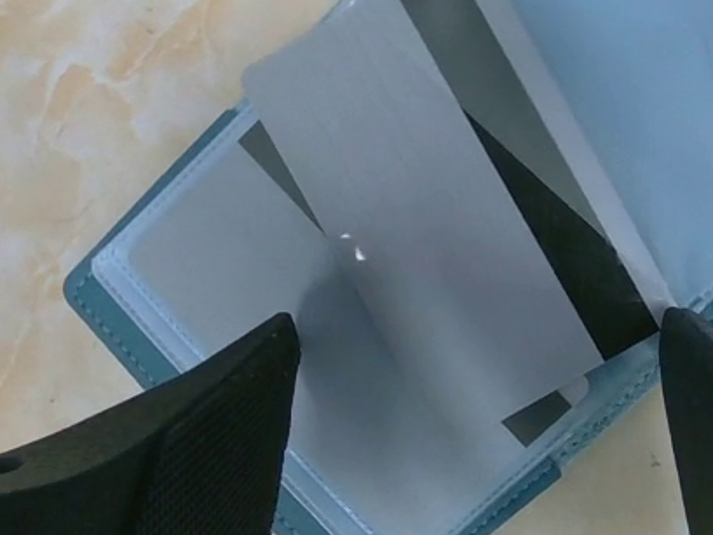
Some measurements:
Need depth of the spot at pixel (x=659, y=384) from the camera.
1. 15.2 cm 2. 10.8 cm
1.
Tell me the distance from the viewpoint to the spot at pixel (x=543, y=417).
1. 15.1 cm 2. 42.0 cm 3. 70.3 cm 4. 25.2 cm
1.
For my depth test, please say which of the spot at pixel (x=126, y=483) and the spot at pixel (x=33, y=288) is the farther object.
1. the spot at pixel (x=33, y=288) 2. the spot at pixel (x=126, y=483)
1.
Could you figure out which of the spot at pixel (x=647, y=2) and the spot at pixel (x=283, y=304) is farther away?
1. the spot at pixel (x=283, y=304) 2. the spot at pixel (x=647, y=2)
1.
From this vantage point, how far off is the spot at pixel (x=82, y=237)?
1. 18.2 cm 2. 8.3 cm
1.
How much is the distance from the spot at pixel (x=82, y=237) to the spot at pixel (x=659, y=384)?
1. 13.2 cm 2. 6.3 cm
1.
